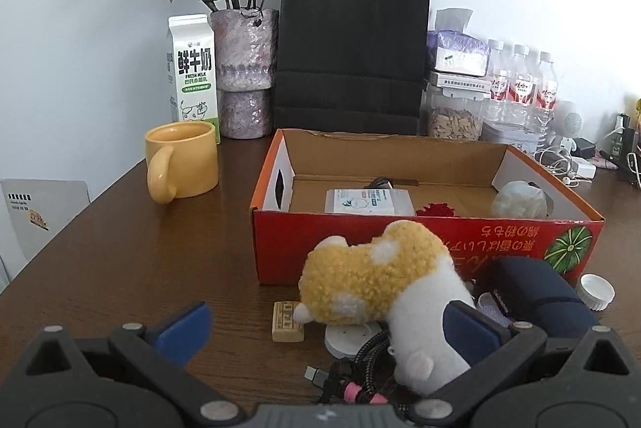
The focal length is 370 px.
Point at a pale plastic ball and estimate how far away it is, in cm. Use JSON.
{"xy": [521, 198], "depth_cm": 35.9}
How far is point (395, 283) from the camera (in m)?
0.218
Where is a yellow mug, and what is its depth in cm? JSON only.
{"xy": [181, 167], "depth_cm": 41.5}
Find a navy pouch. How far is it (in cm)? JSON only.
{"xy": [540, 294], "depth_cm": 22.9}
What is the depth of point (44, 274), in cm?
28.2
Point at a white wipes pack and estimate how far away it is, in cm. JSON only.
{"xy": [369, 201], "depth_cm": 34.8}
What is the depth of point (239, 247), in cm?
35.0
